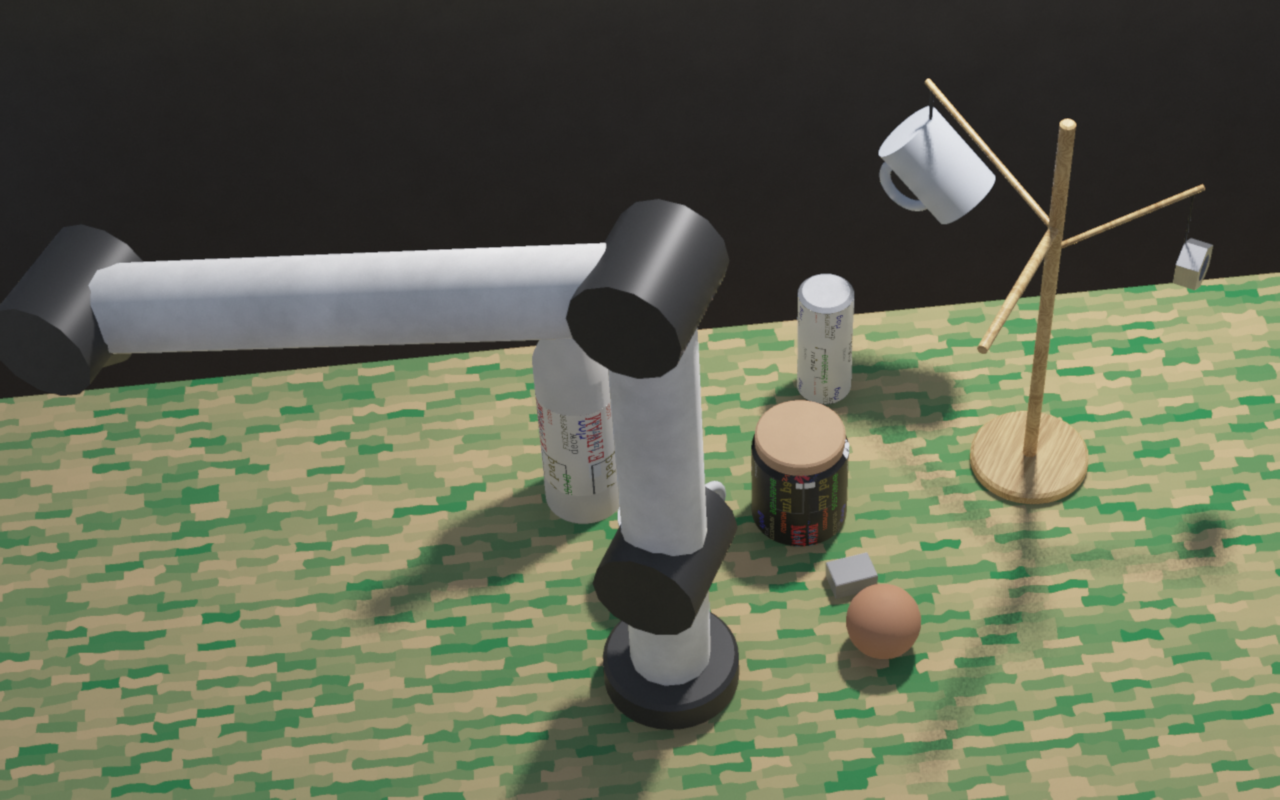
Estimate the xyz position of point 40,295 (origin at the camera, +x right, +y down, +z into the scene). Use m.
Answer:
(-0.457, -0.080, 1.863)

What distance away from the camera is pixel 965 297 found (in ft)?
9.75

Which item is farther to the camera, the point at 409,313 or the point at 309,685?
the point at 309,685

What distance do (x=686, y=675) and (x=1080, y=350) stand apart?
58.1 cm

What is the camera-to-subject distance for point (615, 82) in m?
2.67

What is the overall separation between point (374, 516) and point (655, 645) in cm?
36.5

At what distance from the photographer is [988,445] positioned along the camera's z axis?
2.33 meters

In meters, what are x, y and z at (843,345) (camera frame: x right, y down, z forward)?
(0.195, -0.052, 2.339)

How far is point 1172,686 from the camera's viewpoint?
7.058ft

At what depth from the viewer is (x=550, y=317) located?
1.81 m

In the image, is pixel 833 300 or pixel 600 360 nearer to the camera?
pixel 600 360

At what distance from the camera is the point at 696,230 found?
181.4 cm

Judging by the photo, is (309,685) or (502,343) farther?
(502,343)

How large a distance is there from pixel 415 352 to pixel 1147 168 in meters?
0.89

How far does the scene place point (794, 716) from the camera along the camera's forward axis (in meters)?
2.15

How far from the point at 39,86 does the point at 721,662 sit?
3.324 feet

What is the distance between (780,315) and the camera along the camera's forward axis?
2.96 metres
